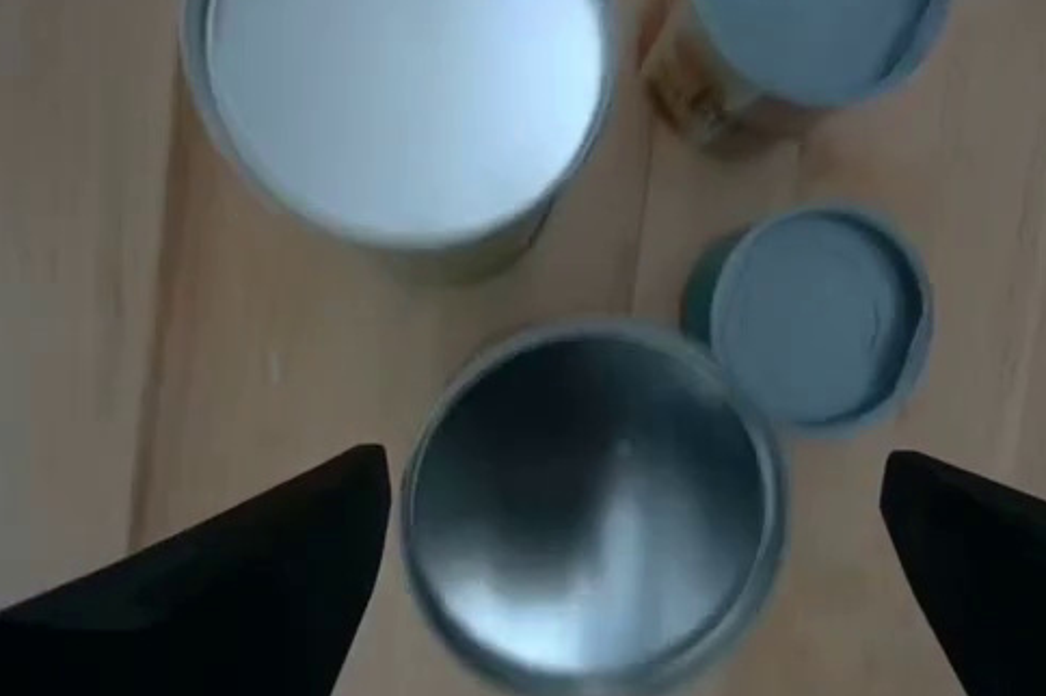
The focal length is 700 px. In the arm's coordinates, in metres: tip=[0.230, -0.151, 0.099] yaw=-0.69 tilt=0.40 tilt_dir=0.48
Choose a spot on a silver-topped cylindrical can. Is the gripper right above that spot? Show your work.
Silver-topped cylindrical can: at (595, 506)
Going straight down, the gripper lands at: (635, 478)
Offset right in the picture ≈ -0.007 m
Offset up in the picture ≈ -0.004 m
Picture right, in the arm's axes = (cos(yaw), sin(yaw)) = (cos(-0.69), sin(-0.69)) = (0.771, -0.637)
Picture up, in the arm's axes = (-sin(yaw), cos(yaw)) = (0.637, 0.771)
Move = offset right × picture right + offset up × picture up = -0.007 × (0.771, -0.637) + (-0.004) × (0.637, 0.771) = (-0.008, 0.001) m
Goal = tip + move = (0.230, -0.151) + (-0.008, 0.001) = (0.222, -0.150) m
Distance to move = √((-0.008)² + 0.001²) = 0.008 m
Lined up (within 0.02 m)? 0.008 < 0.02, so yes
